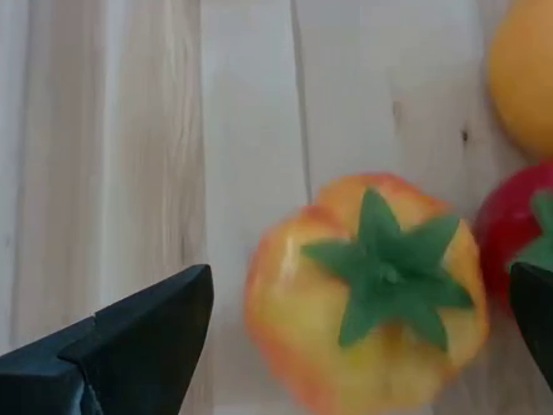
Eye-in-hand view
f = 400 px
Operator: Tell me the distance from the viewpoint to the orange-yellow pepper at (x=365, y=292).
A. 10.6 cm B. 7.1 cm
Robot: A
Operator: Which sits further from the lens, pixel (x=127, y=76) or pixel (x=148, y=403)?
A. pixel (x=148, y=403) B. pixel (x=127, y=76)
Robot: B
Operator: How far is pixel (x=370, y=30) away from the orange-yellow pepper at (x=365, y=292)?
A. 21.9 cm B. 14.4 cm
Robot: B
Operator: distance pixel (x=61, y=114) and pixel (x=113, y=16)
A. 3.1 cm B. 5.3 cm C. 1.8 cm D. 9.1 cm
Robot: B
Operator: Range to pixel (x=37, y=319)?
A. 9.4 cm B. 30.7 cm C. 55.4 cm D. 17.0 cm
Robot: D
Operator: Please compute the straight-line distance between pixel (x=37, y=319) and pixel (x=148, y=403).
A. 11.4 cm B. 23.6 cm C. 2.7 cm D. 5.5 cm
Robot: A
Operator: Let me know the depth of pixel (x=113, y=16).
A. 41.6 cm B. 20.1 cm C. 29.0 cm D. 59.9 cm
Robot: B
